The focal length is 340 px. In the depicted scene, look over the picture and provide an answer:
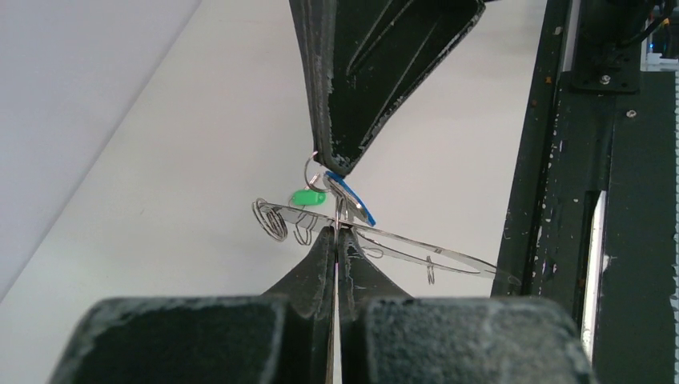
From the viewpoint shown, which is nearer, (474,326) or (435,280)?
(474,326)

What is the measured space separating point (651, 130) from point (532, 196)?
5.94 inches

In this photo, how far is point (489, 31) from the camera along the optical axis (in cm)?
52.1

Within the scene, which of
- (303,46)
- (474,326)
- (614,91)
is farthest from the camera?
(614,91)

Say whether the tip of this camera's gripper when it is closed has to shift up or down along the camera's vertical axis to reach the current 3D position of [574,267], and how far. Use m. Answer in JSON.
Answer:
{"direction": "down", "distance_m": 0.059}

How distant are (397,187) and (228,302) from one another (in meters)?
0.425

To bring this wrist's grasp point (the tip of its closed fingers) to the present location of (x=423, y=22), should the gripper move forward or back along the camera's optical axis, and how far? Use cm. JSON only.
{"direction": "back", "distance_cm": 2.3}

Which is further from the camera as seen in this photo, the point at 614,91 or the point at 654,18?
the point at 654,18

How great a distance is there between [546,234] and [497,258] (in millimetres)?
58

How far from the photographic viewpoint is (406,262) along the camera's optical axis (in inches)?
16.02

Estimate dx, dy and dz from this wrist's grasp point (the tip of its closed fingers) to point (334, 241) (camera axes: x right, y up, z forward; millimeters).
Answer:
(-1, 0, -22)

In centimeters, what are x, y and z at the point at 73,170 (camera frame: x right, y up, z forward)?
(-48.5, 4.3, 61.7)

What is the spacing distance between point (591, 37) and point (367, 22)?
0.489m

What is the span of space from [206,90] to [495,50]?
49.9cm

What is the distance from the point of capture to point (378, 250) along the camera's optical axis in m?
0.418

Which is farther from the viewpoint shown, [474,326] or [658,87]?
[658,87]

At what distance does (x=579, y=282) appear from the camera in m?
0.348

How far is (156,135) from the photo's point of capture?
0.624 meters

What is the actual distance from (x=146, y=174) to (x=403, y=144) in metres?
0.438

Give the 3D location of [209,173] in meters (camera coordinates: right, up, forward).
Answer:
(-0.211, 0.033, 0.550)

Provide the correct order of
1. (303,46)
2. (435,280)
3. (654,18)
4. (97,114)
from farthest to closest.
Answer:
(97,114)
(654,18)
(435,280)
(303,46)

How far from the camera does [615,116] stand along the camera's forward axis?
0.408m

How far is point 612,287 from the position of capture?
33.7cm

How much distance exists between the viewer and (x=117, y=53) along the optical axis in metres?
0.646

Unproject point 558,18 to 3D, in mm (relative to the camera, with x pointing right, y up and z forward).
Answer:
(319, 258, 501)

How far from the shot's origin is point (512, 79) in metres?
0.474

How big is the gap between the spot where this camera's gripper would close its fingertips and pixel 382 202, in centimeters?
30.2
